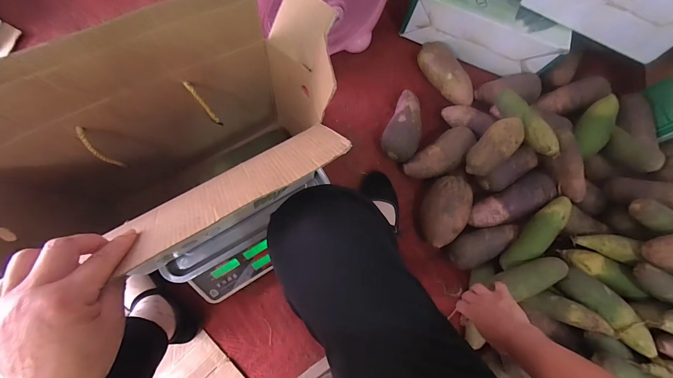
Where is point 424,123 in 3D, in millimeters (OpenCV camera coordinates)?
(217, -163, 763)

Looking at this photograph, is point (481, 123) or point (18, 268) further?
point (481, 123)

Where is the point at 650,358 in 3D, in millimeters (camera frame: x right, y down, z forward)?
(575, 310, 564)

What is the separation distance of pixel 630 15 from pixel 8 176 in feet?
3.609

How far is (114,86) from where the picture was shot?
33.4cm

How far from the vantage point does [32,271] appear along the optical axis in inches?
8.62

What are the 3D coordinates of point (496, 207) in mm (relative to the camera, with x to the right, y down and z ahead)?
(350, 40, 676)

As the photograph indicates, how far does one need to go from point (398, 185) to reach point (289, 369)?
1.543 ft

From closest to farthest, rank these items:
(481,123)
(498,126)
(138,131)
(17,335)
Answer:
1. (17,335)
2. (138,131)
3. (498,126)
4. (481,123)

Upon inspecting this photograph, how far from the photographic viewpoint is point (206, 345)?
2.177 feet

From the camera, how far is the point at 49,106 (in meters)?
0.317

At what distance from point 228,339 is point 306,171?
0.559 m

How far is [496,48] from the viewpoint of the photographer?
2.348 ft

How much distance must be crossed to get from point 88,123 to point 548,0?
2.804 feet

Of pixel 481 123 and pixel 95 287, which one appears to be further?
pixel 481 123

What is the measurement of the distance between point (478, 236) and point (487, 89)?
35.7cm

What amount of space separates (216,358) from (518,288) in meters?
0.628

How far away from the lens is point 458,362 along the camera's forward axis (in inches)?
14.34

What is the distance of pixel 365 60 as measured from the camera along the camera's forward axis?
2.544 feet

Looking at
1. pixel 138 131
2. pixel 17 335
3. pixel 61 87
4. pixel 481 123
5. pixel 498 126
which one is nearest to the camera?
pixel 17 335

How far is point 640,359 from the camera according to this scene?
578 mm

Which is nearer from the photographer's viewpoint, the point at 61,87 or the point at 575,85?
the point at 61,87

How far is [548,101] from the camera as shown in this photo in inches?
29.36
